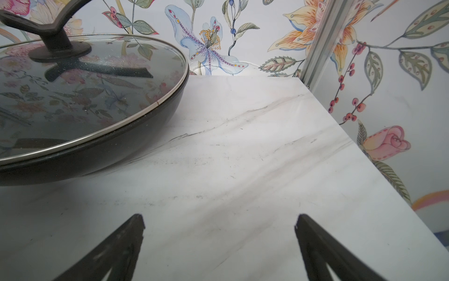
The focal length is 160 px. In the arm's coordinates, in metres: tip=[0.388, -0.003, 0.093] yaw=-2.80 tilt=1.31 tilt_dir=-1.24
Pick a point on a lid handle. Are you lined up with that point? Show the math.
Lid handle: at (59, 49)
Spot straight below the gripper: (216, 260)
Error right in the picture ≈ -0.187 m
Error up in the picture ≈ 0.156 m
Picture right, in the arm's axes = (cos(yaw), sin(yaw)) = (cos(-2.80), sin(-2.80)) = (-0.942, -0.335)
Picture up, in the arm's axes = (-sin(yaw), cos(yaw)) = (0.335, -0.942)
Move = error right × picture right + error up × picture up = -0.187 × (-0.942, -0.335) + 0.156 × (0.335, -0.942) = (0.228, -0.084) m
New position = tip + move = (0.388, -0.003) + (0.228, -0.084) = (0.616, -0.087) m
Length of the move = √(0.228² + (-0.084)²) = 0.243 m
Lined up (within 0.02 m)? 0.243 ≥ 0.02, so no
